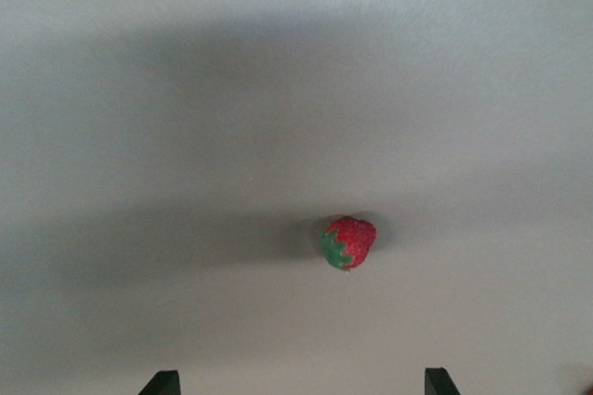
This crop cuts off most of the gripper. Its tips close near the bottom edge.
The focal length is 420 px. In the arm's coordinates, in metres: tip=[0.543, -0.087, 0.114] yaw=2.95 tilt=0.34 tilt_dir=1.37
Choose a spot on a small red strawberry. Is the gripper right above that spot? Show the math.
Small red strawberry: at (347, 238)
Going straight down, the gripper lands at: (312, 230)
Offset right in the picture ≈ 0.023 m
Offset up in the picture ≈ 0.004 m
Picture right, in the arm's axes = (cos(yaw), sin(yaw)) = (cos(2.95), sin(2.95)) = (-0.982, 0.190)
Picture up, in the arm's axes = (-sin(yaw), cos(yaw)) = (-0.190, -0.982)
Move = offset right × picture right + offset up × picture up = 0.023 × (-0.982, 0.190) + 0.004 × (-0.190, -0.982) = (-0.023, 0.000) m
Goal = tip + move = (0.543, -0.087) + (-0.023, 0.000) = (0.520, -0.087) m
Distance to move = √((-0.023)² + 0.000²) = 0.023 m
Lined up (within 0.02 m)? 0.023 ≥ 0.02, so no
